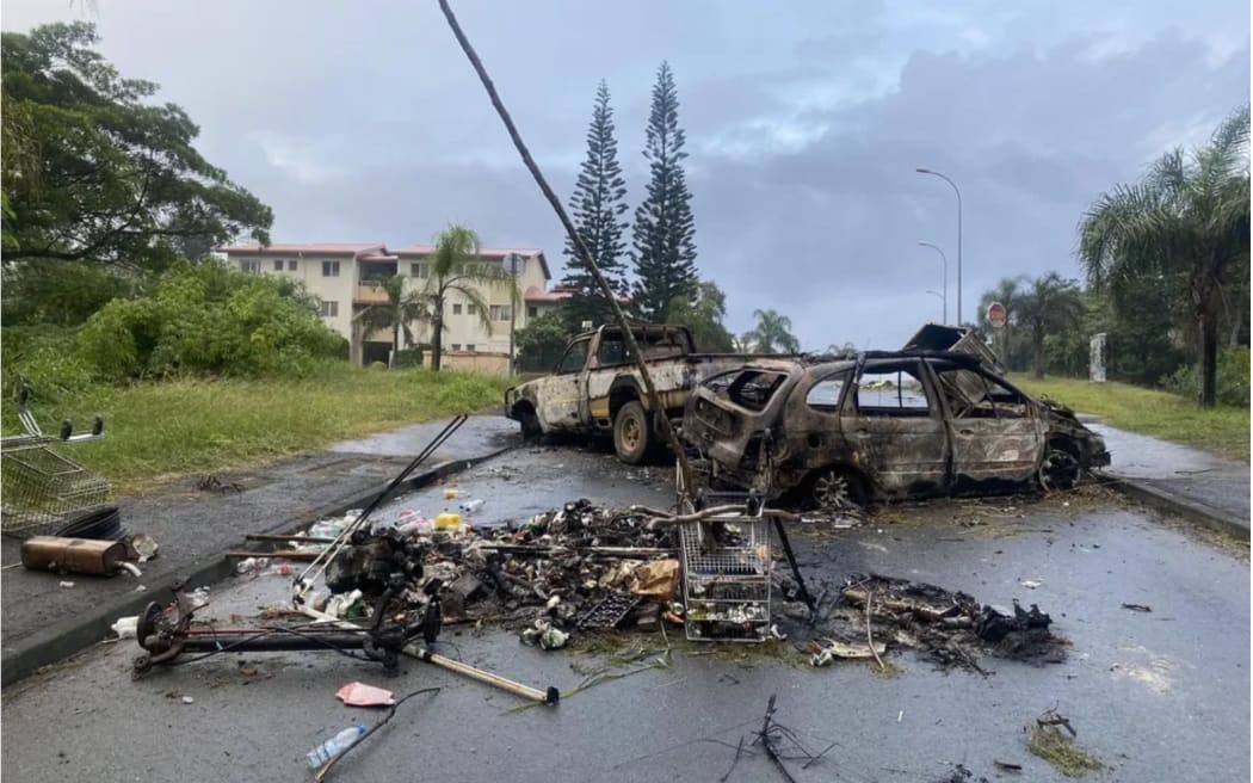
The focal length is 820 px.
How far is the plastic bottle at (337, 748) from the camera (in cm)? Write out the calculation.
Endpoints: (307, 767), (367, 727)
True span ≈ 28.2 cm
Span in pixels = √((367 - 307)² + (767 - 727)²) = 72 px
Distance from the camera = focal length × true span / span in pixels = 820 × 28.2 / 72 = 321.2 cm
